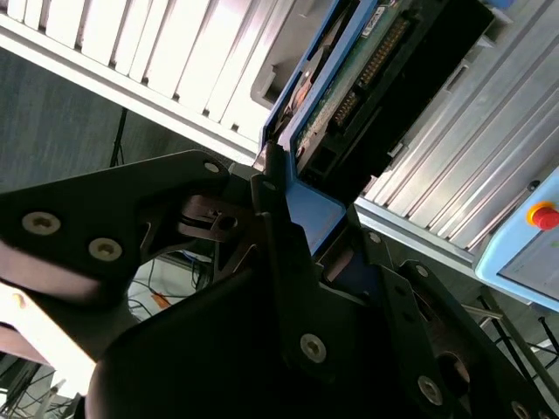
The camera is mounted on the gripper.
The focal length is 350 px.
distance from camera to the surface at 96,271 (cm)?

Around 6.6 centimetres.

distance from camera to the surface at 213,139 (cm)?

Somewhere near 44.7 centimetres.

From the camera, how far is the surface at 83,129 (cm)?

Its depth is about 128.2 centimetres.

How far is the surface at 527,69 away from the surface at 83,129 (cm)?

I'd say 135.4 centimetres.

